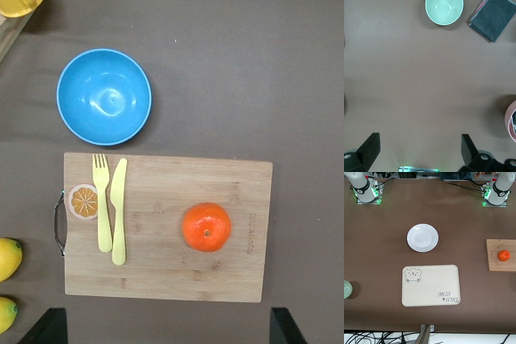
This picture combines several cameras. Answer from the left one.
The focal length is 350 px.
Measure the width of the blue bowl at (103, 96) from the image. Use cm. Something like 13.5 centimeters.
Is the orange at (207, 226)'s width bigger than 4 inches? no
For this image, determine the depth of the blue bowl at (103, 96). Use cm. Close to 52.4 centimeters.
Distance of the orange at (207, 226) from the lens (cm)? The depth is 49.6 centimeters.
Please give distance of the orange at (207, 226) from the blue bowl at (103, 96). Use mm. Around 251 millimeters, point to point.
